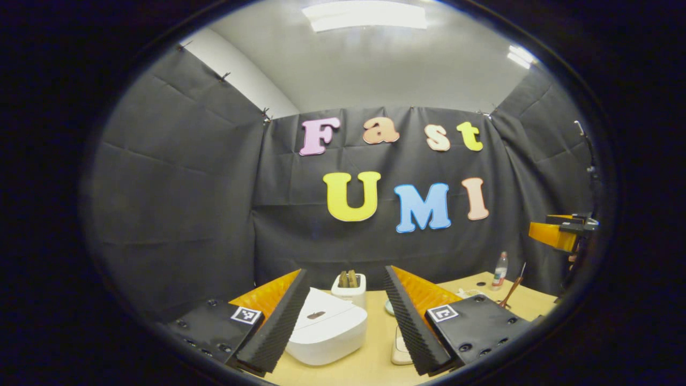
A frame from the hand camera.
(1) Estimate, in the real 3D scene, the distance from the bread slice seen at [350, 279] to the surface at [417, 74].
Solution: approximately 279.9 cm
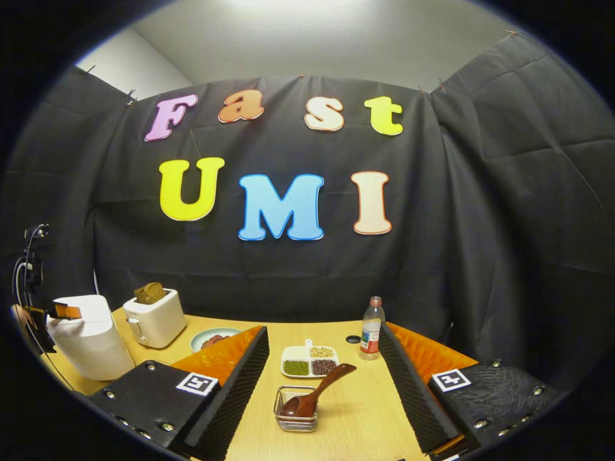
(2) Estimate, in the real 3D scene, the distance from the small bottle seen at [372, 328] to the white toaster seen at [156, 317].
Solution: approximately 62.1 cm
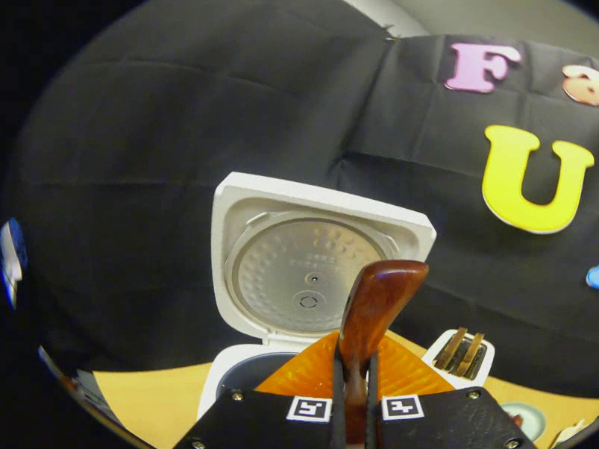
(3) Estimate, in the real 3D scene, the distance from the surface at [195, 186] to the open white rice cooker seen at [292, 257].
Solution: approximately 72.7 cm
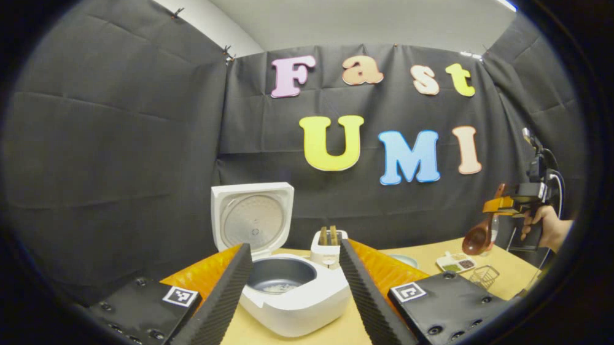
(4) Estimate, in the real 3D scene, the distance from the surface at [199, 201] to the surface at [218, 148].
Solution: approximately 42.0 cm
